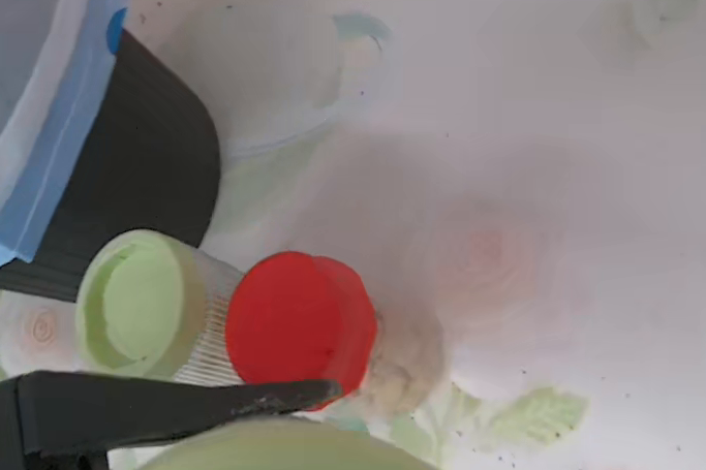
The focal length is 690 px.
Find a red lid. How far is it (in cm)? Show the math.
Location: (295, 321)
Opposite edges: (229, 311), (378, 330)
Apparent size = sqrt((378 - 229)**2 + (330 - 311)**2) = 150 px
Actual size ~ 7.2 cm
Distance from the camera = focal length * actual size / apparent size = 690 * 7.2 / 150 = 33.1 cm
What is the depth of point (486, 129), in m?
0.42
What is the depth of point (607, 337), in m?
0.37
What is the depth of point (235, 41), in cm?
54.2
